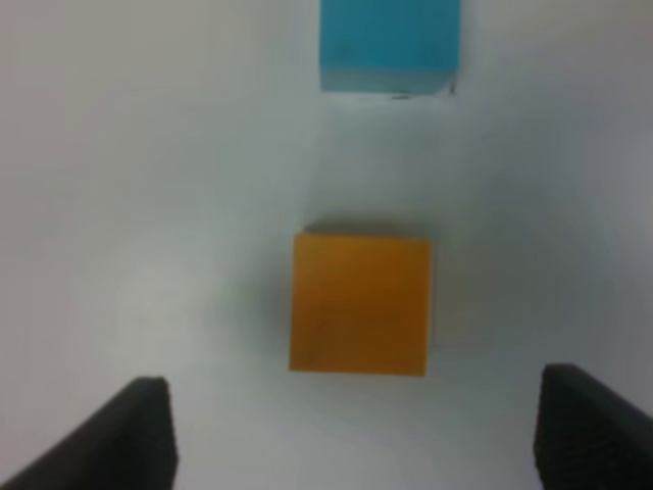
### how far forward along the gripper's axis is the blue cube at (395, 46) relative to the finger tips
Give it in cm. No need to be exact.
It's 9 centimetres.

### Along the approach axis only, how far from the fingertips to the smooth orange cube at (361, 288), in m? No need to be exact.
Still 0.07 metres.

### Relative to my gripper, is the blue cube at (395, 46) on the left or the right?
Right, that's it.

